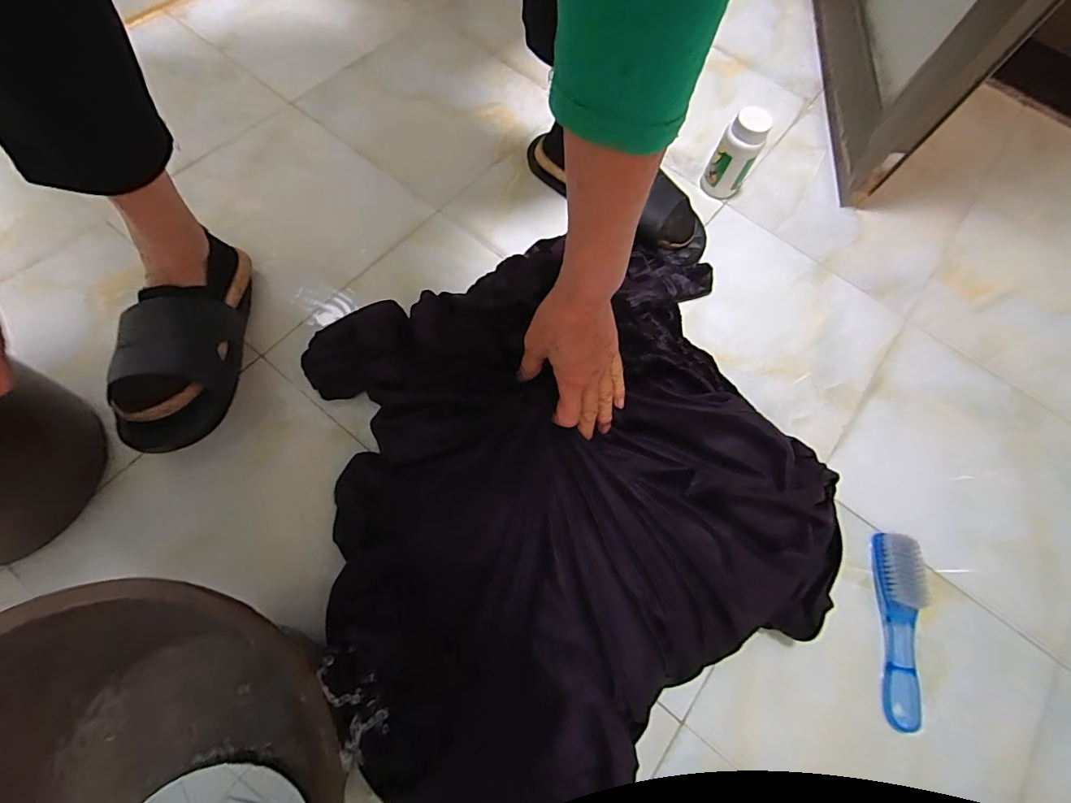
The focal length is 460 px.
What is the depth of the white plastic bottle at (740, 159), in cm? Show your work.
Edge pixels: (760, 107), (711, 197)
Actual size across the line of sight ≈ 14.3 cm
Apparent size = √((760 - 711)² + (197 - 107)²) = 102 px
Depth = focal length × actual size / apparent size = 460 × 14.3 / 102 = 64.5 cm
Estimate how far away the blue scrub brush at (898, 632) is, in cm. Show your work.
Edge pixels: (896, 533), (910, 733)
Actual size across the line of sight ≈ 20.7 cm
Apparent size = √((910 - 896)² + (733 - 533)²) = 200 px
Depth = focal length × actual size / apparent size = 460 × 20.7 / 200 = 47.6 cm
